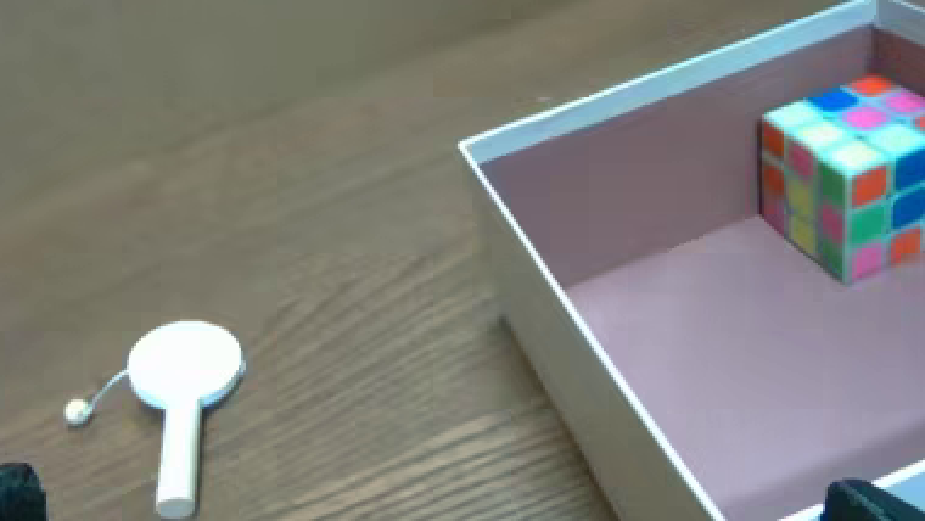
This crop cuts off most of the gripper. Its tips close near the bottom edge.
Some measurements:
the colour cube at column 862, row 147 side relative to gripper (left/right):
right
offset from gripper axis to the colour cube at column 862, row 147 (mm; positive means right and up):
164, -34
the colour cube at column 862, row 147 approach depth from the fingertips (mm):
215
